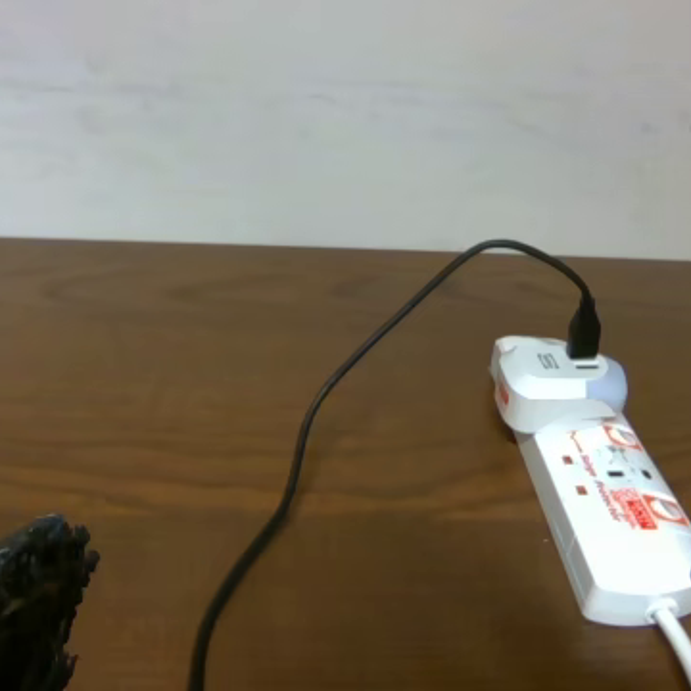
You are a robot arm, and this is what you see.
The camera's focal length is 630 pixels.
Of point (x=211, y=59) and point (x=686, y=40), point (x=211, y=59) is lower.
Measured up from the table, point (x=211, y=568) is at 0 cm.
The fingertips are 16 cm off the table.
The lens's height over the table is 24 cm.
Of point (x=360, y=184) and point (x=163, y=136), point (x=163, y=136) is higher.
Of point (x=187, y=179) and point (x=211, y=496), point (x=187, y=179) is higher.
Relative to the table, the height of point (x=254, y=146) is 10 cm.
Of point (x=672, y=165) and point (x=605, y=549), point (x=605, y=549) is lower.
